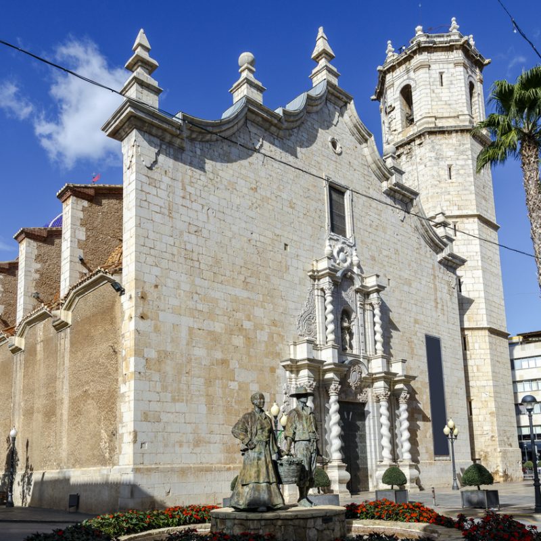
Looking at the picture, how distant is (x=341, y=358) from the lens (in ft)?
68.8

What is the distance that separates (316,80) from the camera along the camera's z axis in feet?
82.1

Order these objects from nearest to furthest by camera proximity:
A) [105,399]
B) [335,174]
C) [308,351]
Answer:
[105,399], [308,351], [335,174]

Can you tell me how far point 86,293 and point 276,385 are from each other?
606 centimetres

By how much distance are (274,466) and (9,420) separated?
1573 centimetres

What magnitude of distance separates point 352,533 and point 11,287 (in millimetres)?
20220

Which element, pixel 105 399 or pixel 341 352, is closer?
pixel 105 399

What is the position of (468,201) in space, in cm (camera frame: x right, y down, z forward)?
(972, -340, 3148)

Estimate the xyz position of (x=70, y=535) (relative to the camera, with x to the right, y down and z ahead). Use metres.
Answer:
(-2.90, 3.84, 9.31)

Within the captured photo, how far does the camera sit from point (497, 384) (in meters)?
29.8

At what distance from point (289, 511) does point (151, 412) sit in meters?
6.46

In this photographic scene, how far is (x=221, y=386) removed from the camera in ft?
57.0

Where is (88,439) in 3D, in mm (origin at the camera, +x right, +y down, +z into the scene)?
(-4824, 4484, 17016)

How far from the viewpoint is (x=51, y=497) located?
722 inches

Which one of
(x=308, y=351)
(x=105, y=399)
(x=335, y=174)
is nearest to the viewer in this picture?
(x=105, y=399)

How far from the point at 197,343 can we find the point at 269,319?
2978mm

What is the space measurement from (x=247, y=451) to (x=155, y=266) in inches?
290

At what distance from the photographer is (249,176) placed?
20250 millimetres

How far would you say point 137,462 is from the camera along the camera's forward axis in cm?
1499

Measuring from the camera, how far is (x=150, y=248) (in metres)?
16.7

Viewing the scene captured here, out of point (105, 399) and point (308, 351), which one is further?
point (308, 351)

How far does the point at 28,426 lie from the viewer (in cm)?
2114

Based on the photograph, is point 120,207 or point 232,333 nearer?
point 232,333
